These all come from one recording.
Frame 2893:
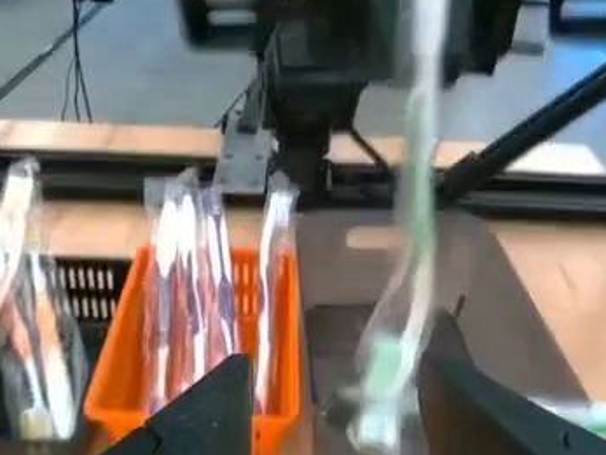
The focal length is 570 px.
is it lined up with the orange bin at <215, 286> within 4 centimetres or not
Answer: No
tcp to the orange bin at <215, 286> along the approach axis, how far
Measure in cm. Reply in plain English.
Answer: 25.7 centimetres more.
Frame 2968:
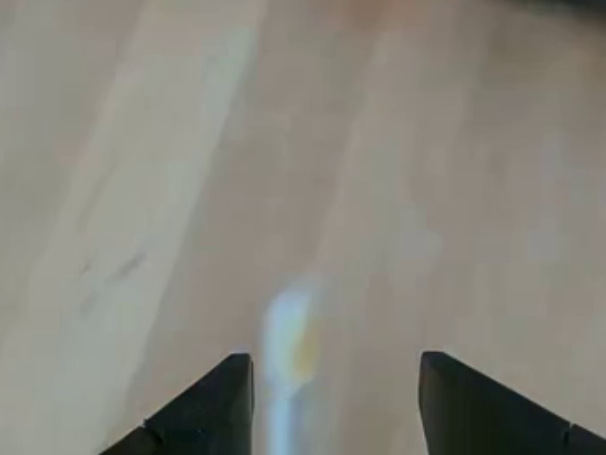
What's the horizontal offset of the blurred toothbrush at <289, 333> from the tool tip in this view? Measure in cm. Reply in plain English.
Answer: Around 0.7 centimetres to the left.
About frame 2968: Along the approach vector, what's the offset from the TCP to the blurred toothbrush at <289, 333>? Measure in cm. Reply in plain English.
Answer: Approx. 8.7 centimetres.
